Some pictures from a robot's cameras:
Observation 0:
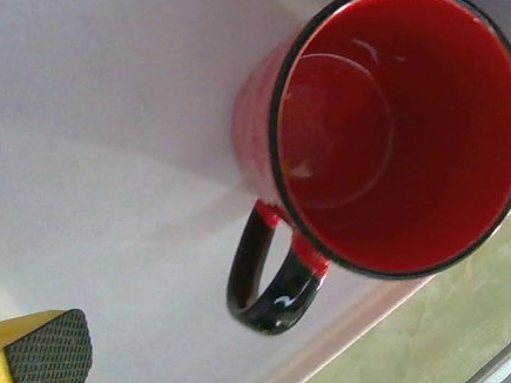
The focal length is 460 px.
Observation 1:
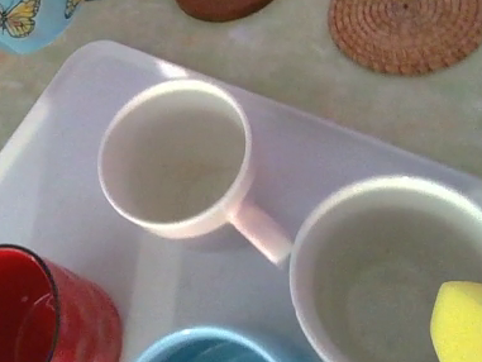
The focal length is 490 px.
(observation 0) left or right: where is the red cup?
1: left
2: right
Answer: 2
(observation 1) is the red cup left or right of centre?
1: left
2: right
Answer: 1
